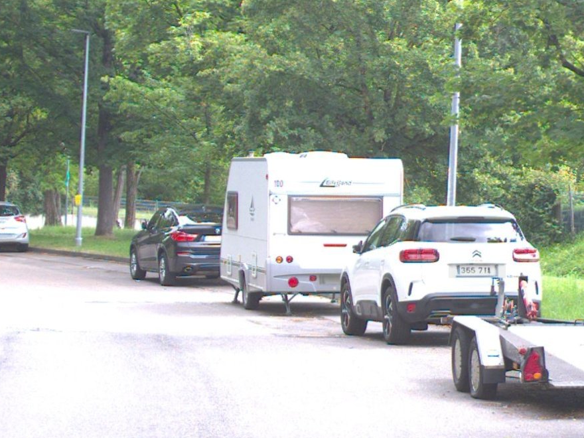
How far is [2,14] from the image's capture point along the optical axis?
215 ft

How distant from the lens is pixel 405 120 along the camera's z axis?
147ft

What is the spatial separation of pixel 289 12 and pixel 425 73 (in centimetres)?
423

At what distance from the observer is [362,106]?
46803mm

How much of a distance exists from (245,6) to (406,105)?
8.02m

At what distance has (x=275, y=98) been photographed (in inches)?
1774

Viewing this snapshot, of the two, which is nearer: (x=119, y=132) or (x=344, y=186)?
(x=344, y=186)

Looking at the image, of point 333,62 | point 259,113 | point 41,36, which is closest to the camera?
point 333,62

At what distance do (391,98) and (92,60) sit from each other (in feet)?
83.1

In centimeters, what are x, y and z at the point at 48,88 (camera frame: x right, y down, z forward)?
(-729, -387, 6879)

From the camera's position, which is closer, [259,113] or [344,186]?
[344,186]

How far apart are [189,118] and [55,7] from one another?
10502mm

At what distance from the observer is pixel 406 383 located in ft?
68.8

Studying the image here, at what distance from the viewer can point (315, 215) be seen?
115ft

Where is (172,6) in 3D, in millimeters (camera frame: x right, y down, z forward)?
(-2745, -4881, 52854)

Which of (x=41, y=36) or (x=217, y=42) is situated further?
(x=41, y=36)

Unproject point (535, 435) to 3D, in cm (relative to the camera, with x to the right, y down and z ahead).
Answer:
(173, 154, 1616)

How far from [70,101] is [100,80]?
61.6 inches

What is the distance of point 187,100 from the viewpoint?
57206 millimetres

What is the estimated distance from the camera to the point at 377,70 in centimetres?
4501

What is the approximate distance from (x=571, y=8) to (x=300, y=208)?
26.4 ft

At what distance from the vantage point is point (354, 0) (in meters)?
43.8

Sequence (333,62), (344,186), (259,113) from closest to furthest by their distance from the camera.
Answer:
(344,186)
(333,62)
(259,113)
